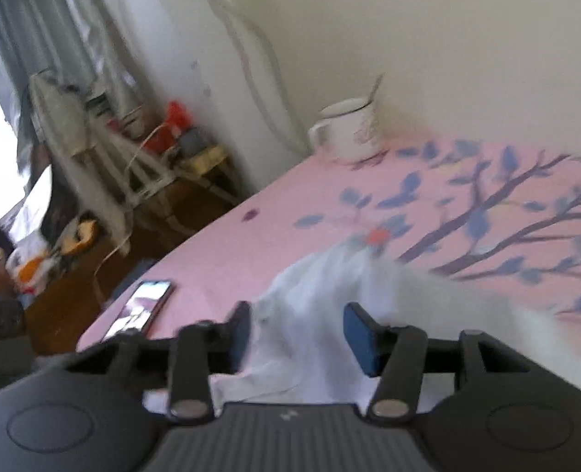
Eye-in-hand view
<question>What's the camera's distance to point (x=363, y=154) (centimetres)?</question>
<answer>about 53.0 centimetres</answer>
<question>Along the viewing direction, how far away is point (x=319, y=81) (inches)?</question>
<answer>about 23.6 inches</answer>
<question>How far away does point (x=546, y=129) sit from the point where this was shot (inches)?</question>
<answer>about 13.1 inches</answer>
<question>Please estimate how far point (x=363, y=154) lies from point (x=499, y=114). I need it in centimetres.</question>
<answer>about 22.7 centimetres</answer>
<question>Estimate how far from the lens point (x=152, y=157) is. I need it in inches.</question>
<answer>about 28.3 inches</answer>
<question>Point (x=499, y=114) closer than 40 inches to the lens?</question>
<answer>yes</answer>
